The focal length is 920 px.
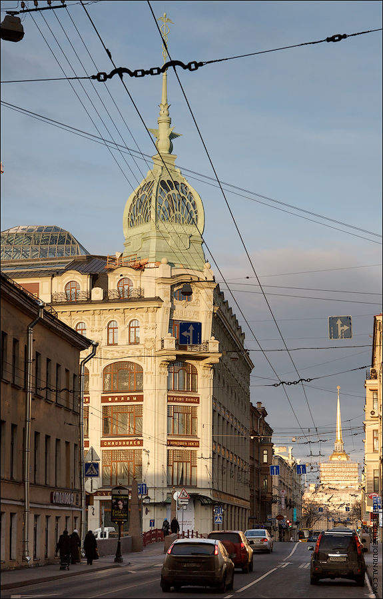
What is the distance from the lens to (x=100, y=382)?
7412cm

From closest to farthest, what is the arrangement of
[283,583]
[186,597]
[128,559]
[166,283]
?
[186,597] → [283,583] → [128,559] → [166,283]

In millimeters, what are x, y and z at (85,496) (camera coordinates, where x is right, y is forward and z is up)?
(-5488, 47781, -10216)

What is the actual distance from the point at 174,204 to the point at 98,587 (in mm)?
53084

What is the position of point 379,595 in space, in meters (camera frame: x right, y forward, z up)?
(4.86, 23.84, -7.65)

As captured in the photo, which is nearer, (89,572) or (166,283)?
(89,572)

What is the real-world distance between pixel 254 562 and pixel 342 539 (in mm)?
16617

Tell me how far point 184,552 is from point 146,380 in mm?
48449

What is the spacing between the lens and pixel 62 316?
2995 inches

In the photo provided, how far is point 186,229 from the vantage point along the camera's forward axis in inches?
3044

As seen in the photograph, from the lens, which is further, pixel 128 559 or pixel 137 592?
pixel 128 559

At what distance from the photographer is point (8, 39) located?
19266mm

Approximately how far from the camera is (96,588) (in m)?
26.5

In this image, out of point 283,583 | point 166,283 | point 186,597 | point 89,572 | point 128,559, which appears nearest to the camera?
point 186,597

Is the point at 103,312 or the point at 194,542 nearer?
the point at 194,542

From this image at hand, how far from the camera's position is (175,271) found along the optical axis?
74.3m

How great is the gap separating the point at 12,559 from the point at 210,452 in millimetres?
40238

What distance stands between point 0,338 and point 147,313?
39.5 m

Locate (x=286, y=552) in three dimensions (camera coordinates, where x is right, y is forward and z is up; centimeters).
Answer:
(663, 6462, -1769)

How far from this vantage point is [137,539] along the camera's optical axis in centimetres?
5391

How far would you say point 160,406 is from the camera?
72.6m

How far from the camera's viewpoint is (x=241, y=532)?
3584cm

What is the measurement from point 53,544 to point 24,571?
6.06 m
